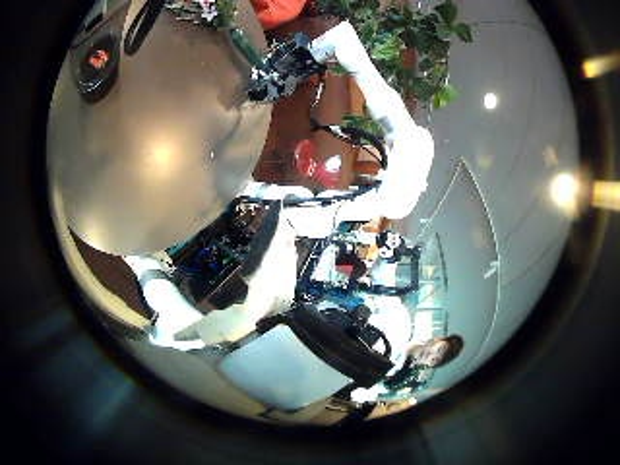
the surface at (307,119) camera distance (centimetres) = 264
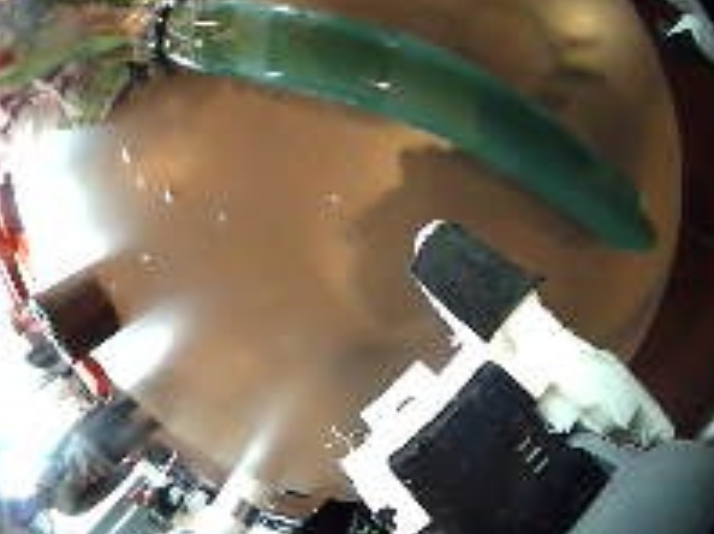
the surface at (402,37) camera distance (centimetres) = 8
